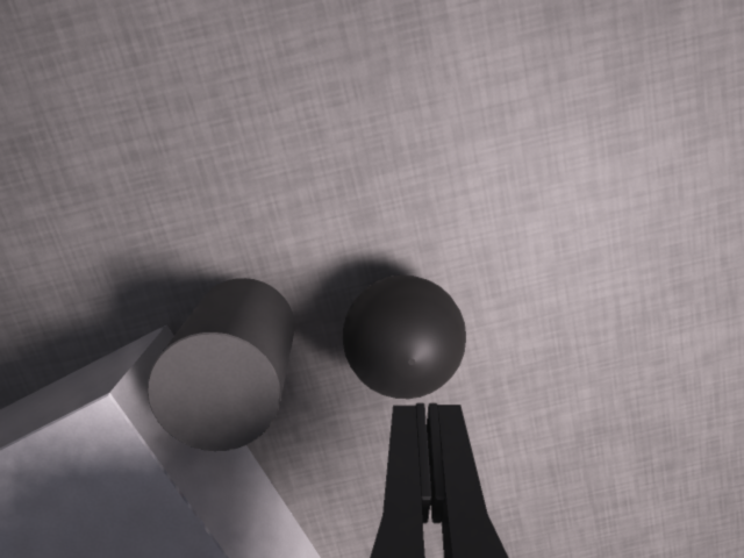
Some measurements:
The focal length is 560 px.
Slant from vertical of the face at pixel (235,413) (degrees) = 90
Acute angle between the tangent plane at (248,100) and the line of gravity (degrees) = 90
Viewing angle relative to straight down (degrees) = 16
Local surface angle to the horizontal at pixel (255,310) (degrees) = 90
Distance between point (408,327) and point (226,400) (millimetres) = 54
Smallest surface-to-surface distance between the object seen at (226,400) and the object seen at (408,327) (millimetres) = 17
